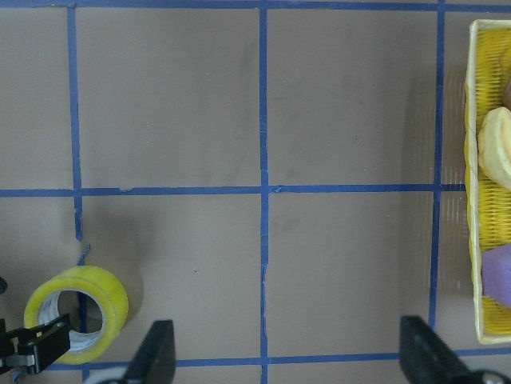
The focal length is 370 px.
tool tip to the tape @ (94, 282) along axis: 27.9 cm.
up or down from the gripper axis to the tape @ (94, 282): Down.
